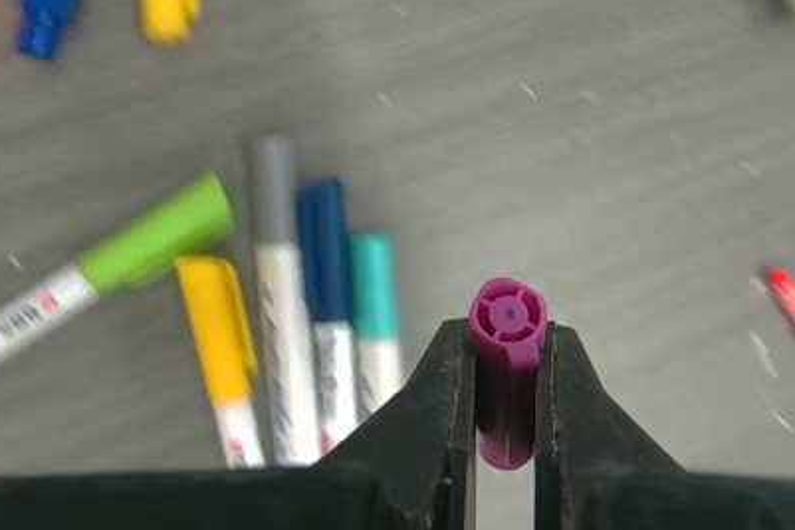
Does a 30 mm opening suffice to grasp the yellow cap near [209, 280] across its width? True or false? true
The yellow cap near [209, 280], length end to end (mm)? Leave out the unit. 41
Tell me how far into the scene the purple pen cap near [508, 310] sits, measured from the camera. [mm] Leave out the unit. 122
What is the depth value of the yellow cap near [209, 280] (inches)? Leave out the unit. 8.2
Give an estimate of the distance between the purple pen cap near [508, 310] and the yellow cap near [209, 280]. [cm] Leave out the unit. 11.8
